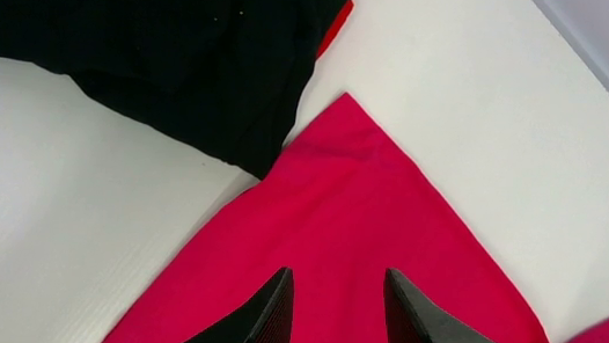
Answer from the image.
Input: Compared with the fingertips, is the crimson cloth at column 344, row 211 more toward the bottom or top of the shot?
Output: The crimson cloth at column 344, row 211 is closer to the top edge than the fingertips.
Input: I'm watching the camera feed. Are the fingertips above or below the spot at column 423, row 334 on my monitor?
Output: The fingertips appear above the spot at column 423, row 334 in the picture.
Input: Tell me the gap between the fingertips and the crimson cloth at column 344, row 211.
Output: Distance is 31.1 centimeters.
